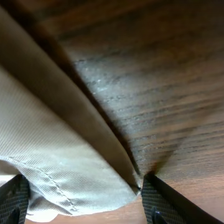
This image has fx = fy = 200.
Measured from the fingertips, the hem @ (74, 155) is 0.032 m away.
